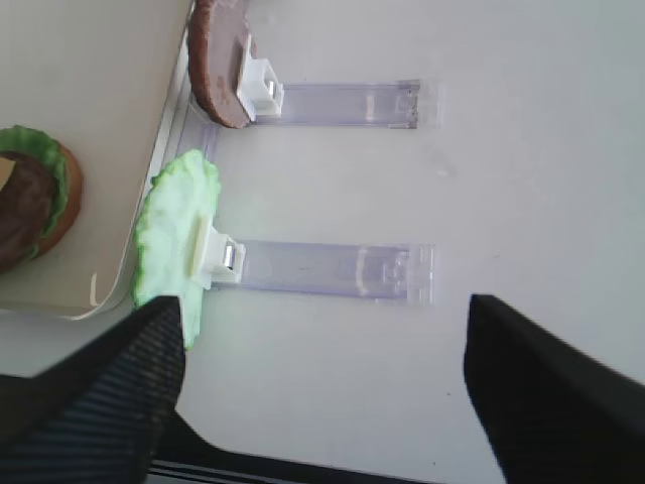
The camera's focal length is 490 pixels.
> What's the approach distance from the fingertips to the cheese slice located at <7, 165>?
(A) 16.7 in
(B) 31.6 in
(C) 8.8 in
C
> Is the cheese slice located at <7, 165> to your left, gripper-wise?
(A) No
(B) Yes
B
